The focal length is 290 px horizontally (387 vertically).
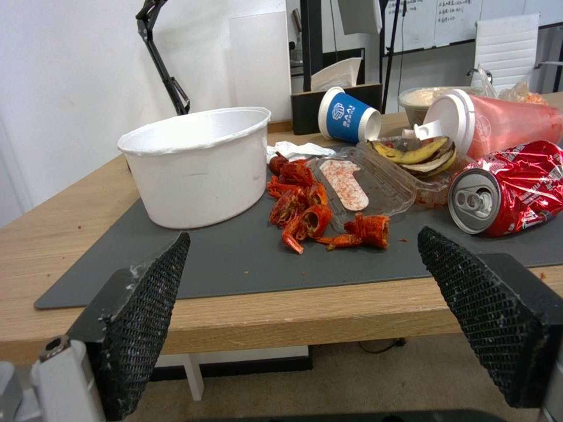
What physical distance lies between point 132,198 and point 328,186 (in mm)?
337

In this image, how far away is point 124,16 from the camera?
72.8 centimetres

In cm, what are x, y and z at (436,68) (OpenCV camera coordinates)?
(142.0, -100.6, 256.4)

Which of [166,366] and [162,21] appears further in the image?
[166,366]

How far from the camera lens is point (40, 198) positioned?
878 mm

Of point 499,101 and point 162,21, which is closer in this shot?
point 499,101

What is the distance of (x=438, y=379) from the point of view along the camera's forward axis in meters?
1.052

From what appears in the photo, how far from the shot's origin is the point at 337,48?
2.485 meters

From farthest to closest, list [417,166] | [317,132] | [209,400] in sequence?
1. [209,400]
2. [317,132]
3. [417,166]

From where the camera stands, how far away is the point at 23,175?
0.825 m

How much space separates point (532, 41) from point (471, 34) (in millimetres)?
412

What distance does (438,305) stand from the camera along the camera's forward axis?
0.222 m

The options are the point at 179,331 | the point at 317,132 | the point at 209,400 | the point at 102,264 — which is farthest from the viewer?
the point at 209,400

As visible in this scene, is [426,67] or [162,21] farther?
[426,67]

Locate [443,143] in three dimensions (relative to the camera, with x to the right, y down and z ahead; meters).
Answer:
(0.230, -0.075, 0.397)

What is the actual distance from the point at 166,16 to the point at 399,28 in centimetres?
216.4

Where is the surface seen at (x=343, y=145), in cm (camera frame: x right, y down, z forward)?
(13.4, -11.1, 60.5)

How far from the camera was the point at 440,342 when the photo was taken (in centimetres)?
116.3

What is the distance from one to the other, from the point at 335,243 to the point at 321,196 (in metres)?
0.062

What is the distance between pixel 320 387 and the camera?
41.97 inches

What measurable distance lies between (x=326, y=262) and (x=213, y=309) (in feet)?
0.370

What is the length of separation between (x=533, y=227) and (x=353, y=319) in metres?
0.215

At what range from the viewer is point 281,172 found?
45.7 centimetres
